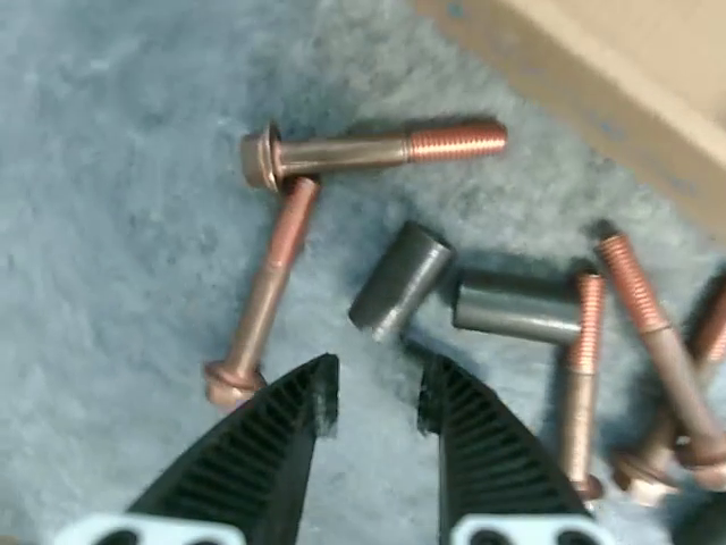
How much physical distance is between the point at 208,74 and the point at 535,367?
0.440 ft

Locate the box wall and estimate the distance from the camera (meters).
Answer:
(590, 80), 0.107 meters

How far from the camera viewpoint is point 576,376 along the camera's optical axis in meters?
0.15

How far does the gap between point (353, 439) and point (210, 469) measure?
89 millimetres

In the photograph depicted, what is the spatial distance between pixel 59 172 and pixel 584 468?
0.611ft

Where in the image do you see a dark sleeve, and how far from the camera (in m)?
[399, 298], 0.144 m

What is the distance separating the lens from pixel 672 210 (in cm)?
14.9

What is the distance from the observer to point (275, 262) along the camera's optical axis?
0.15 meters

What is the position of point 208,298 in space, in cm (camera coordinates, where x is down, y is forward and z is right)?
(0.8, 16.6, -5.4)

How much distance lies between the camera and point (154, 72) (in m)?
0.15

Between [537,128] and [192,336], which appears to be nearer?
[537,128]

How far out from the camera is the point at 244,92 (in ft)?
0.50

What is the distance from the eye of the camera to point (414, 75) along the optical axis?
148 millimetres

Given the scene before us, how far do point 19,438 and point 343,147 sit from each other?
155mm

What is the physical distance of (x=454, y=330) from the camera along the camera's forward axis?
6.34 inches

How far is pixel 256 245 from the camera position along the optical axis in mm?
161

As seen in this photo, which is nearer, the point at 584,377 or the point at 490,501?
the point at 490,501

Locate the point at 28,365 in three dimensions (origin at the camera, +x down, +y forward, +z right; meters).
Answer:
(0.031, 0.175, -0.119)

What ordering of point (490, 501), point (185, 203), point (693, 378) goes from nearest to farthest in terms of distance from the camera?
point (490, 501) < point (693, 378) < point (185, 203)
